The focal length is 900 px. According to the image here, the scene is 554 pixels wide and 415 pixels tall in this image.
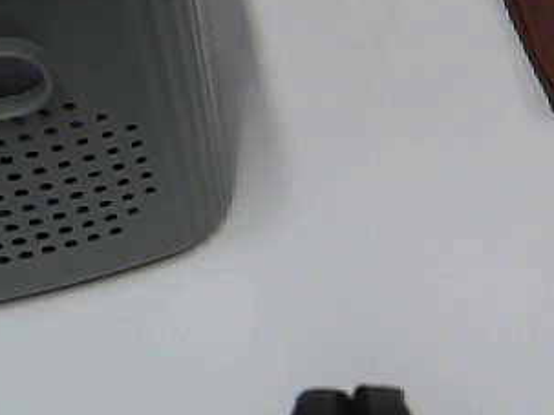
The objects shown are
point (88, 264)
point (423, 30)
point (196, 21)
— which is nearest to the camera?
point (196, 21)

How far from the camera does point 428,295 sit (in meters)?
0.40

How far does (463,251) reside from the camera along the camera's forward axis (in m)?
0.41

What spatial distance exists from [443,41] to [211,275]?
0.20 m

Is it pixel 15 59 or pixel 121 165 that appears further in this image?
pixel 121 165

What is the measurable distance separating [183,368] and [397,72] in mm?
206

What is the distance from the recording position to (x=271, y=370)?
380 mm

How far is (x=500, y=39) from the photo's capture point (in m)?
0.50

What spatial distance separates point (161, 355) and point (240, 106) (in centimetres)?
15.3

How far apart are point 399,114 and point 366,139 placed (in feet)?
0.08

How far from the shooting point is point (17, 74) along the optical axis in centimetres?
32.3

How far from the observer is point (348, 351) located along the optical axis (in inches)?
15.01

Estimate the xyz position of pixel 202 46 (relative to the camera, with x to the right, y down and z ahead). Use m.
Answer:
(-0.029, -0.064, 0.362)

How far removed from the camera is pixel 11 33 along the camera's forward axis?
0.31 metres

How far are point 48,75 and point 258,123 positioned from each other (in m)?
0.17

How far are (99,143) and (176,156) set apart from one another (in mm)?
33

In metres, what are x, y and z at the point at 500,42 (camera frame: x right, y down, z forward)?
(0.125, -0.092, 0.499)

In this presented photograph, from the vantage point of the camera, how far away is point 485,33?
0.51m

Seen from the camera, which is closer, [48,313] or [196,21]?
[196,21]

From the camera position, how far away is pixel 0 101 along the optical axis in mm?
329

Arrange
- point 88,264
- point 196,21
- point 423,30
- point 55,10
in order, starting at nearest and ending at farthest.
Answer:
point 55,10
point 196,21
point 88,264
point 423,30

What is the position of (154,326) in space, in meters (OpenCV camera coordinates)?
(-0.054, 0.052, 0.402)
